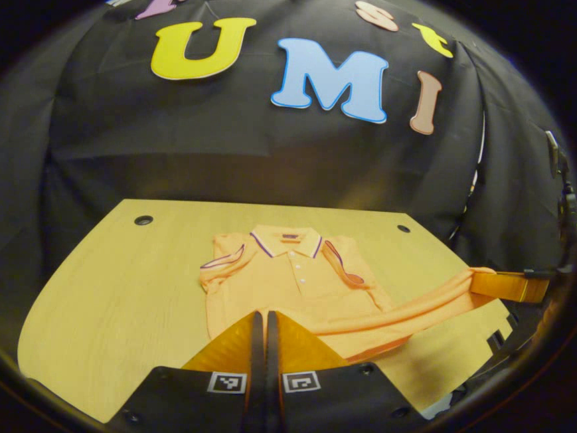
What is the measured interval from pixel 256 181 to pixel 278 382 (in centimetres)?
67.9

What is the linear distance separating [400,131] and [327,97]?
320 mm

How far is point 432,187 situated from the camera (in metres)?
0.823

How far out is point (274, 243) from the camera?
1.722 ft

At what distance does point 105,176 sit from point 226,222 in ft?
1.761

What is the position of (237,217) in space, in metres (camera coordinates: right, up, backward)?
(-0.155, -0.003, -0.632)

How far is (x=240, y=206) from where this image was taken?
697 mm

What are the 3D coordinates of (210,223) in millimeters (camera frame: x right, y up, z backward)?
(-220, -22, -575)

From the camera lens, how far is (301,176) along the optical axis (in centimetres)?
71.6

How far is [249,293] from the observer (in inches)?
14.50

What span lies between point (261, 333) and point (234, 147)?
2.099 feet

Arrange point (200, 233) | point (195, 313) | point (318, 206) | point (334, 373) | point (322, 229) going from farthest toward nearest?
point (318, 206) > point (322, 229) > point (200, 233) > point (195, 313) > point (334, 373)

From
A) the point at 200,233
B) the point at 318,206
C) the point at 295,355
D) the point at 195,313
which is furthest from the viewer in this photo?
the point at 318,206

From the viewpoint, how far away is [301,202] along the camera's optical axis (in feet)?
2.516

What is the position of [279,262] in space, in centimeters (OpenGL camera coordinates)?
(-2.0, -11.7, -46.5)

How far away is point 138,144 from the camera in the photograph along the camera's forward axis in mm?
550

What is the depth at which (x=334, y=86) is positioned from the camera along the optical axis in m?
0.560

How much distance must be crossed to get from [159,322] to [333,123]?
757mm

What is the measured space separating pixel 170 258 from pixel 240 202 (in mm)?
365

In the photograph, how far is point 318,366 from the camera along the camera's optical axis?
0.074 meters

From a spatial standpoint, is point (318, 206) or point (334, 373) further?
point (318, 206)

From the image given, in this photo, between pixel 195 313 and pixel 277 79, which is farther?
pixel 277 79

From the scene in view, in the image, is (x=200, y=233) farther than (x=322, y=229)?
No
